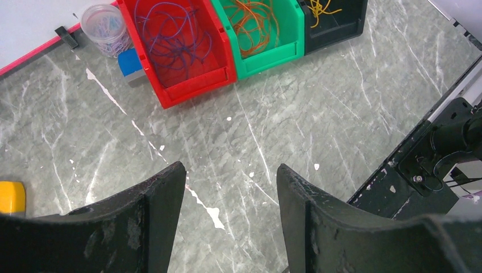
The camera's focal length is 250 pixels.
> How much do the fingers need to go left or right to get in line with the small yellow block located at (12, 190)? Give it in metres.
Left: 0.292 m
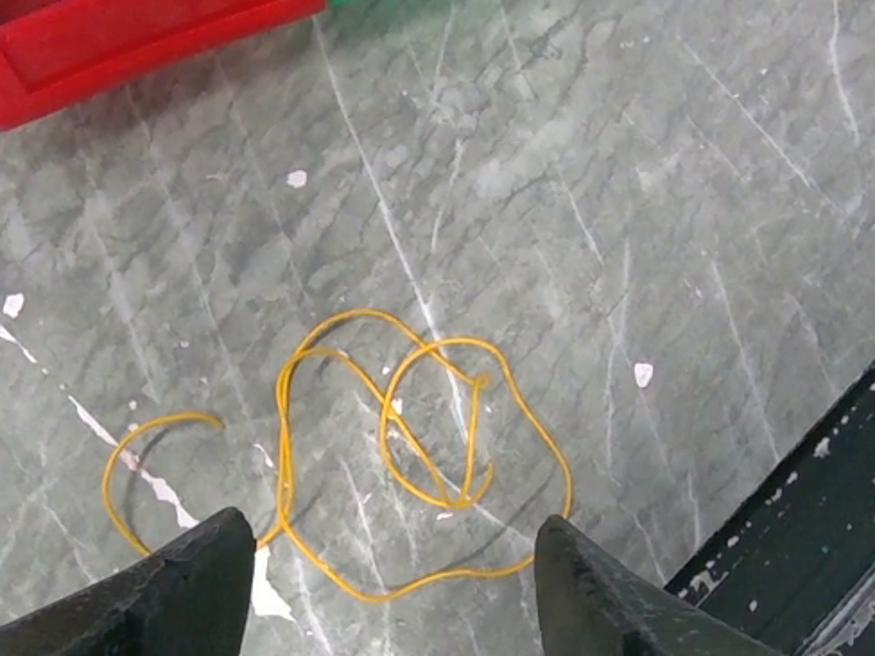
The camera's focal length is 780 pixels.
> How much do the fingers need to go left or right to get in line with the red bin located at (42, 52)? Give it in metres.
Left: 0.114 m
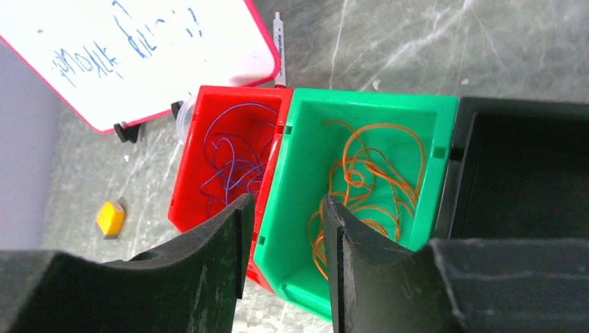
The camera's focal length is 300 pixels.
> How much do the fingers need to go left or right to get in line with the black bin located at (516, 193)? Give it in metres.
Right: 0.162 m
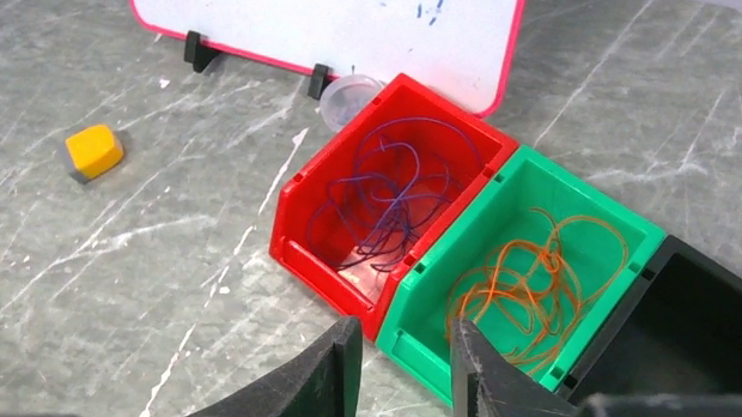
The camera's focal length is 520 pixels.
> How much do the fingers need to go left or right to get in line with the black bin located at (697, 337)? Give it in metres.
Right: 0.212 m
